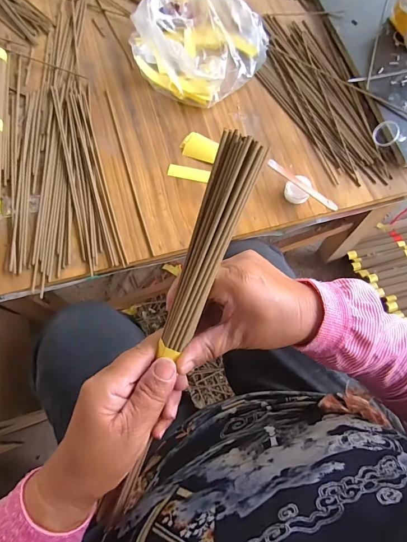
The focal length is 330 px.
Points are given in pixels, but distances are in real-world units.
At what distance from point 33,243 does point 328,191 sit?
0.438 meters

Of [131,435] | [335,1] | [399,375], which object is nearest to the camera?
[131,435]

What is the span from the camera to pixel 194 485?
10.10 inches

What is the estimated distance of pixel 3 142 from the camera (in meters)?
0.517

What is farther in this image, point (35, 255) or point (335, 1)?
point (335, 1)

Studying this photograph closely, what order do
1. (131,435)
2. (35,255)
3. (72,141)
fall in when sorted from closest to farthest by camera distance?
(131,435)
(35,255)
(72,141)

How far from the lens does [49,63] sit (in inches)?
22.68

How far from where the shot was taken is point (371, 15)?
1.886 ft

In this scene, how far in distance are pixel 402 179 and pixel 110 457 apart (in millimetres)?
526

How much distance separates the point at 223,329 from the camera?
0.797 ft

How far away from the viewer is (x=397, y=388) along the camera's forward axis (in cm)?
27.3

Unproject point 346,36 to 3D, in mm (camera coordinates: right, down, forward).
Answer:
(258, -424, 562)

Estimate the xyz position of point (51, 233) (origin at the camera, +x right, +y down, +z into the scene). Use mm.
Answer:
(-213, -55, 476)

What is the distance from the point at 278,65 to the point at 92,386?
59.0cm

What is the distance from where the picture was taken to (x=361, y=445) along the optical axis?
0.815 feet

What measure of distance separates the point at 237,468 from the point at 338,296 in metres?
0.154

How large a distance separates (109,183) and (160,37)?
22.1cm

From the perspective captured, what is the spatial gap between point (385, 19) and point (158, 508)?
2.625 feet

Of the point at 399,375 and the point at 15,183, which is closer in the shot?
the point at 399,375

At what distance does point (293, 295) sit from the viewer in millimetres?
247

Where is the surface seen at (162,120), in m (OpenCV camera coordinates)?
(-0.066, -0.251, 0.538)

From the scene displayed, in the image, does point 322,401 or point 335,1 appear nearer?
point 322,401

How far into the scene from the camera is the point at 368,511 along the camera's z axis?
19.3cm
